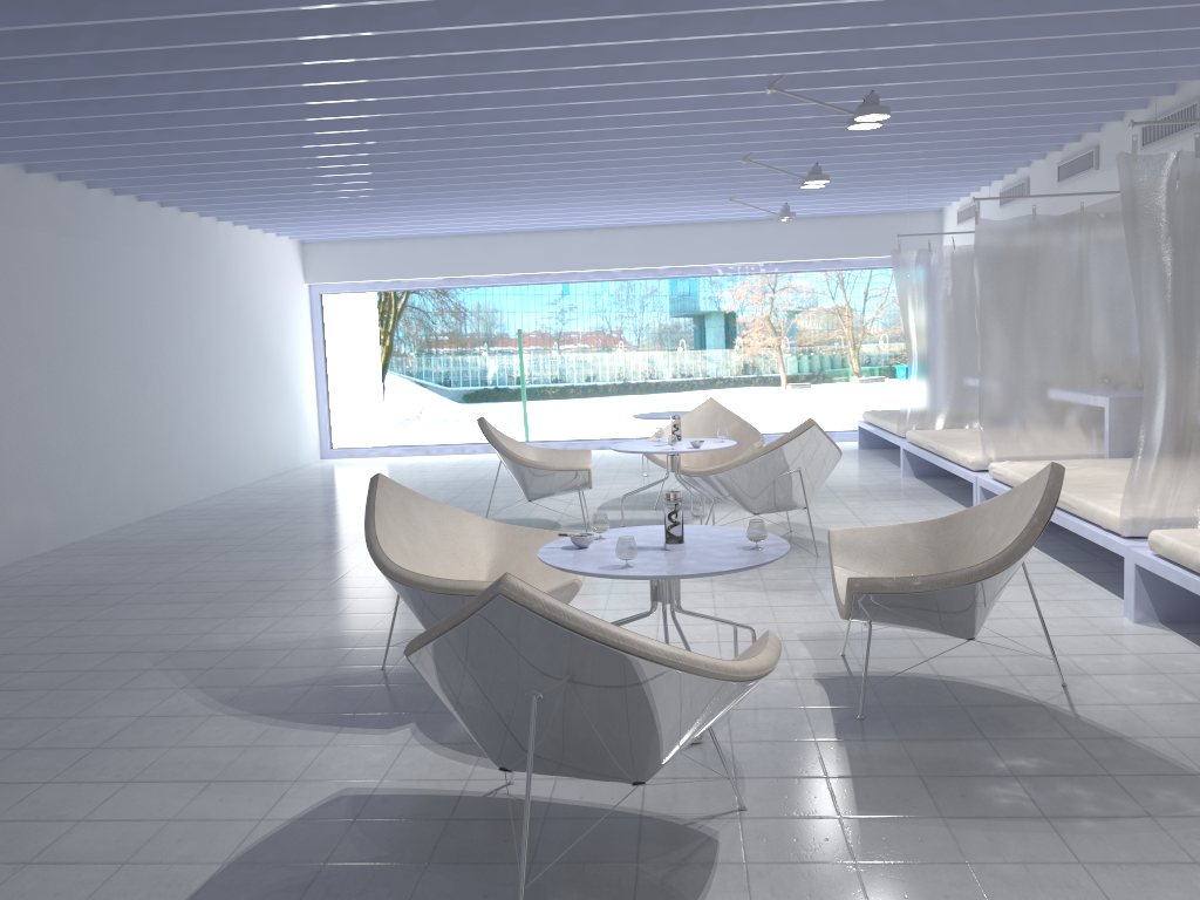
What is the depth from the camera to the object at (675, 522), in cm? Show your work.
Opposite edges: (672, 489), (674, 544)
Actual size parallel to the image plane: about 18.0 cm
Size in pixels = sqrt((674 - 672)^2 + (544 - 489)^2) = 55 px
Focal length: about 1040 px
Distance = focal length * actual size / size in pixels = 1040 * 18.0 / 55 = 340.4 cm
